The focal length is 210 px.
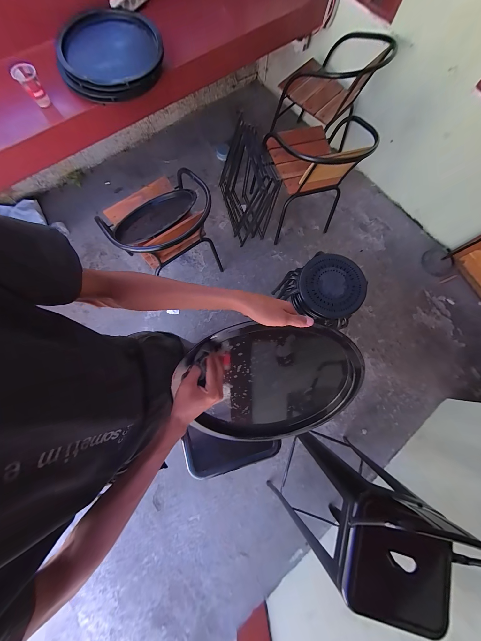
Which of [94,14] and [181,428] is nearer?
[181,428]

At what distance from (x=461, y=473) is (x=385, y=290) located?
45.32 inches

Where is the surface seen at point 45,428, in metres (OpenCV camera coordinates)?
(-0.211, 0.117, 0.231)

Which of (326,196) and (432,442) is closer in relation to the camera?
(432,442)

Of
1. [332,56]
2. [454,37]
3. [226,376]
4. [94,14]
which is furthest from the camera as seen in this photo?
[332,56]

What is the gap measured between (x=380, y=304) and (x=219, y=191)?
1.568 m

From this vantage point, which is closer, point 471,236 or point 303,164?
point 303,164

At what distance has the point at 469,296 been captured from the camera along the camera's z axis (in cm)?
166.1

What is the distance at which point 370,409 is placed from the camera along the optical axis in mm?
1424

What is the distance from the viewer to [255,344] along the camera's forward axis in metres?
0.454

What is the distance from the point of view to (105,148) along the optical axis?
1733mm

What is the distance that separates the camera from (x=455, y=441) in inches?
47.14

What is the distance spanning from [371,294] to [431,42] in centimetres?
141.7

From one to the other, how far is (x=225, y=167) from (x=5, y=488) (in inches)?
80.16

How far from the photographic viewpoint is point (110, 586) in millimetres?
1169

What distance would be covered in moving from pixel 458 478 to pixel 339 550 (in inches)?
33.73

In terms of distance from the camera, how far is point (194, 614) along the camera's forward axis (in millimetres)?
1149

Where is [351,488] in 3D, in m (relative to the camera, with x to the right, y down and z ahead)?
(0.362, 0.549, 0.697)

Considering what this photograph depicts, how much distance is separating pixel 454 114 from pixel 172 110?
78.90 inches

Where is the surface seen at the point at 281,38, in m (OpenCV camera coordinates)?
(0.258, -1.776, 1.340)

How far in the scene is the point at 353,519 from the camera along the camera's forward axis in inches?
24.24

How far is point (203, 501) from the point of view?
127.1 centimetres

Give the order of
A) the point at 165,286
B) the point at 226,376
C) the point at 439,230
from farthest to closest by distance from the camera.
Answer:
the point at 439,230 > the point at 226,376 > the point at 165,286
